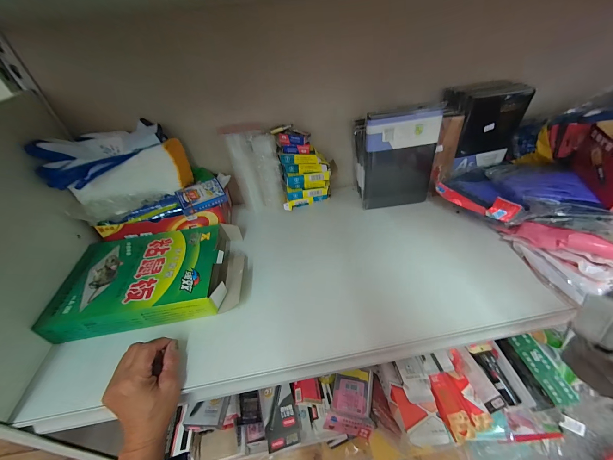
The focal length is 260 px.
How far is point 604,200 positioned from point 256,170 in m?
0.640

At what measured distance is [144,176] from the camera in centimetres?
51.3

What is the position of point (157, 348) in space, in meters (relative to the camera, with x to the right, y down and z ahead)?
(-0.207, 0.164, 0.360)

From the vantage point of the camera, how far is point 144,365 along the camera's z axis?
0.336 meters

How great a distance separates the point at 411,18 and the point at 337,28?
16.5 centimetres

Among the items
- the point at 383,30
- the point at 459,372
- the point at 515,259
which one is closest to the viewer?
the point at 515,259

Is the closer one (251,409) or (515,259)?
(515,259)

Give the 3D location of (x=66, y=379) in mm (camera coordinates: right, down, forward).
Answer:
(-366, 227, 396)

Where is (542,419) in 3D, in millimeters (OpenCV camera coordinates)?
(786, 629, 866)

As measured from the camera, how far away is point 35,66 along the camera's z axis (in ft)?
1.481

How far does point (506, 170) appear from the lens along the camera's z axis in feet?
1.939

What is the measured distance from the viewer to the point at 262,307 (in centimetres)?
47.0

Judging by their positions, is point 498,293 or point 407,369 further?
point 407,369

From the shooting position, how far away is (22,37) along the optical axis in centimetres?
42.3

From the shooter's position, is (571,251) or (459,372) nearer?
(571,251)

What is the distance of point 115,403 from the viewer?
0.322 m

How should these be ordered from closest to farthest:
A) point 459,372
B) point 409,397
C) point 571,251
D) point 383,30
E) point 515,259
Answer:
point 571,251
point 515,259
point 383,30
point 409,397
point 459,372

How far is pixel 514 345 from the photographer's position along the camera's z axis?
2.254 ft

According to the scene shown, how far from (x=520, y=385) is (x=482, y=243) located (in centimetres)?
45.7

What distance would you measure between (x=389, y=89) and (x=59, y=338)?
80.0cm

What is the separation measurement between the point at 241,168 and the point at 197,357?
0.391 metres

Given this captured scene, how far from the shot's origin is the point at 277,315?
47.5 centimetres

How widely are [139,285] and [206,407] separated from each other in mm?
356
